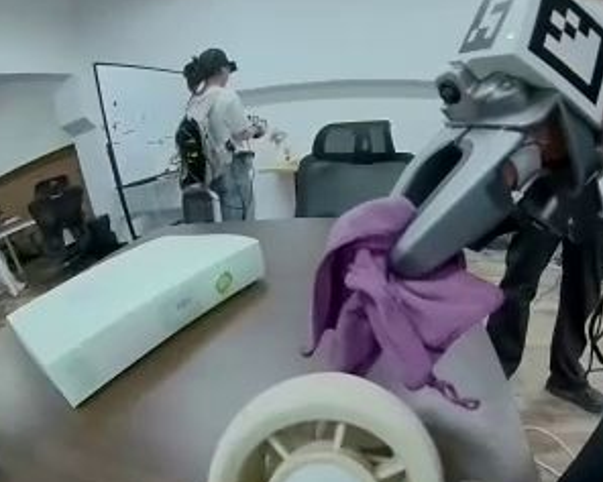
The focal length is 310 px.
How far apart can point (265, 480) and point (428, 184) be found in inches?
8.29

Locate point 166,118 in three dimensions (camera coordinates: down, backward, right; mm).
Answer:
(-1115, -2692, -1166)

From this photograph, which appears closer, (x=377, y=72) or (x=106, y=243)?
(x=377, y=72)

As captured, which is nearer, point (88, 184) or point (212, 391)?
point (212, 391)

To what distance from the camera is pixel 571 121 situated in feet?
0.450

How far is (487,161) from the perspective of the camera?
0.153 meters

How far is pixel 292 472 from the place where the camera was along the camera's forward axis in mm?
60

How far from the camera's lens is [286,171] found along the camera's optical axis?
285.3cm

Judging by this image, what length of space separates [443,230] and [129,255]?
0.510 metres

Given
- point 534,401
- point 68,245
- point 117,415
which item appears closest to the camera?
point 117,415

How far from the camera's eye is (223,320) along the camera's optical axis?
383 millimetres

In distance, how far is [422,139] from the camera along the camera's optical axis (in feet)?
9.769

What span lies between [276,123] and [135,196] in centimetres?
151.3

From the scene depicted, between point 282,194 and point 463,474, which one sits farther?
point 282,194

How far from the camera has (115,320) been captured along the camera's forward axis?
293 mm

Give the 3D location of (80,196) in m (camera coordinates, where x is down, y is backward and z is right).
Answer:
(-0.536, -2.713, -2.071)

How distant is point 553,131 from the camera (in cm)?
14.5

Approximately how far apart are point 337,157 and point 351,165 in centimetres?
7.4

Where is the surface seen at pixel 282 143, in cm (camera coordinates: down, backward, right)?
(-93.0, -302.5, -18.3)

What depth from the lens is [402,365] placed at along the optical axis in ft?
0.504

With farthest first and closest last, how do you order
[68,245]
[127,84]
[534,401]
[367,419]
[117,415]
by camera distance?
[68,245] > [127,84] > [534,401] > [117,415] > [367,419]

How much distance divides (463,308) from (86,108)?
163.52 inches

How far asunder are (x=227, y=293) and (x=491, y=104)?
369 millimetres
